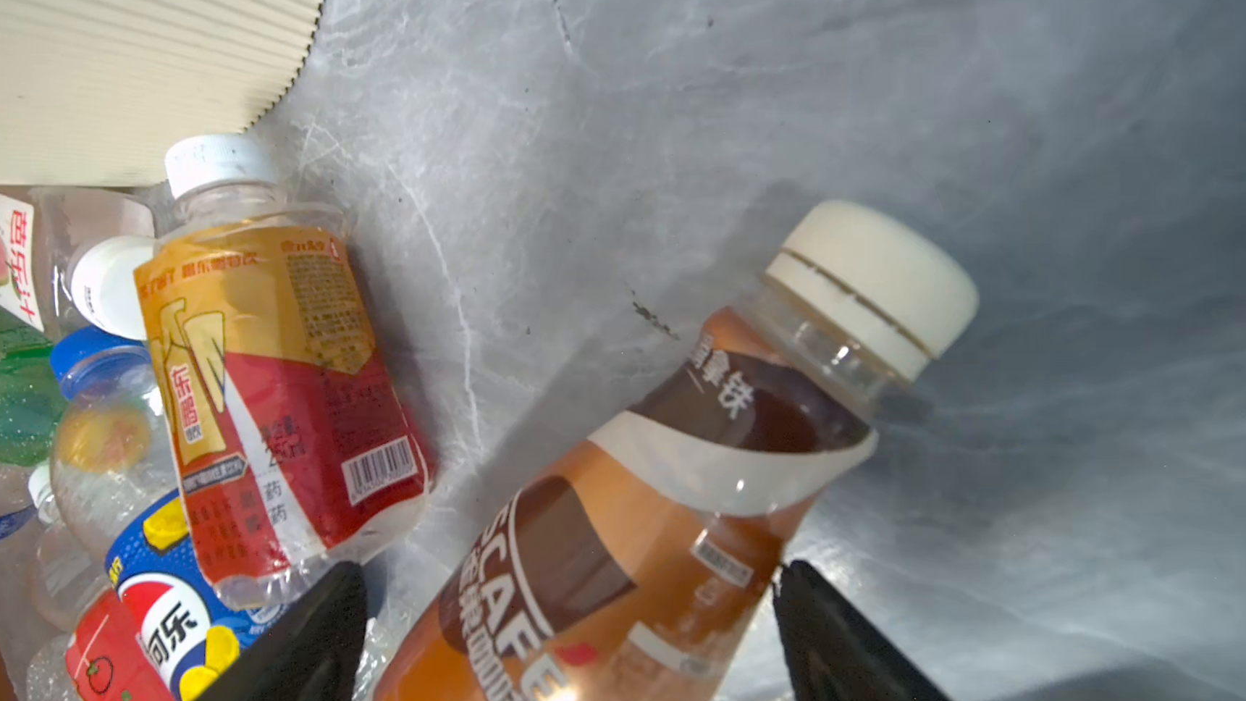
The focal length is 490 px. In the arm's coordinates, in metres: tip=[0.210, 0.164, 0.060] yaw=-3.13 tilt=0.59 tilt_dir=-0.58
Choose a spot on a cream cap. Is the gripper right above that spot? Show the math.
Cream cap: pixel (880, 282)
Going straight down, the gripper lands at: (563, 587)
Offset right in the image ≈ 0.050 m
Offset up in the image ≈ 0.055 m
Image right, in the arm's axes = (cos(yaw), sin(yaw)) = (cos(-3.13), sin(-3.13)) = (-1.000, -0.012)
Image up, in the arm's axes = (-sin(yaw), cos(yaw)) = (0.012, -1.000)
Move = offset right × image right + offset up × image up = 0.050 × (-1.000, -0.012) + 0.055 × (0.012, -1.000) = (-0.049, -0.056) m
Target = tip + move = (0.210, 0.164) + (-0.049, -0.056) = (0.161, 0.108) m
Distance to move = √((-0.049)² + (-0.056)²) = 0.074 m
Lined up (within 0.02 m)? 0.074 ≥ 0.02, so no
